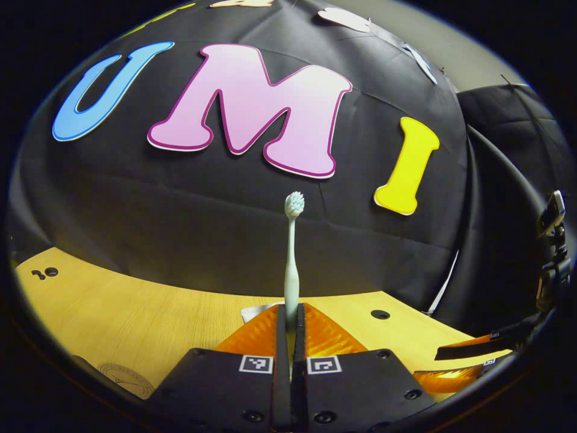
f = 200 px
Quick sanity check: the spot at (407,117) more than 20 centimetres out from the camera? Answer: yep
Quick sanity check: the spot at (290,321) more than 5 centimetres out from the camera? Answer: yep
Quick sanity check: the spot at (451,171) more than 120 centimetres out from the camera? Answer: nope
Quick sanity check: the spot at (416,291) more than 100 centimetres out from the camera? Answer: nope
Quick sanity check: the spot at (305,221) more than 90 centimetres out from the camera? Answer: nope
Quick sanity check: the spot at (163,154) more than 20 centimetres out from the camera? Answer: yep
